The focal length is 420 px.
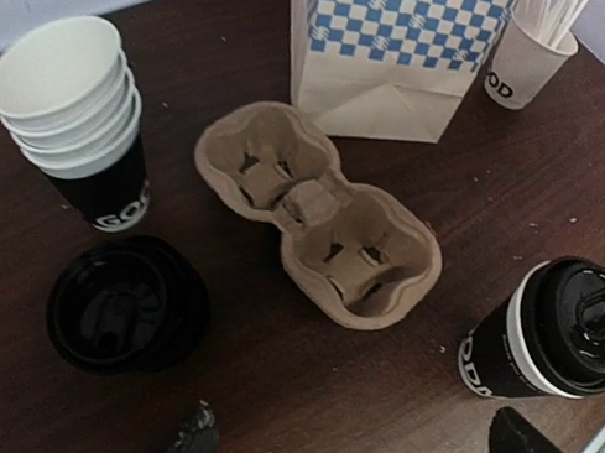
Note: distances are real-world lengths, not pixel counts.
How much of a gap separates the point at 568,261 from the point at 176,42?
0.46 meters

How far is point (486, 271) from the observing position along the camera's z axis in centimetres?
34.7

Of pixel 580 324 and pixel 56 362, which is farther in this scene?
pixel 56 362

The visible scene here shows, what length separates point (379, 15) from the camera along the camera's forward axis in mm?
274

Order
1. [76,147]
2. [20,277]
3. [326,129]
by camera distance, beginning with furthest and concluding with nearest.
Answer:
[326,129]
[20,277]
[76,147]

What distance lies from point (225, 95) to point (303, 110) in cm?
9.9

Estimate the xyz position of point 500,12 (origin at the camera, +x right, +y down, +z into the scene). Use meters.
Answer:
(0.149, -0.165, 0.266)

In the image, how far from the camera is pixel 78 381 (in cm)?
27.1

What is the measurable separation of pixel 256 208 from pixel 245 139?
73 millimetres

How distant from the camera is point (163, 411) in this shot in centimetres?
27.0

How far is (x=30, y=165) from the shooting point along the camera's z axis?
1.156 feet

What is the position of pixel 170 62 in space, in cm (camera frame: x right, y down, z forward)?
(-15.4, -18.3, 43.4)

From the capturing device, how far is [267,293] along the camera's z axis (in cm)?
32.0

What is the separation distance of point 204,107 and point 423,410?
13.50 inches

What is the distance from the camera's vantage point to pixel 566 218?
0.39m

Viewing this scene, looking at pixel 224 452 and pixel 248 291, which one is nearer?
pixel 224 452

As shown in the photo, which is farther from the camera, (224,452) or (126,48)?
(126,48)

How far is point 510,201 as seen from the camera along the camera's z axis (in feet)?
1.27

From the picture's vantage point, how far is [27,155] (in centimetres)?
22.6

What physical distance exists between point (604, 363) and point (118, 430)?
1.046 ft

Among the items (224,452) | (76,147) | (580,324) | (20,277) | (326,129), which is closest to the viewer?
(580,324)

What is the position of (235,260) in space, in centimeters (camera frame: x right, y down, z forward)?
(-5.4, 2.7, 33.1)

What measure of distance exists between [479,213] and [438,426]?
0.20m
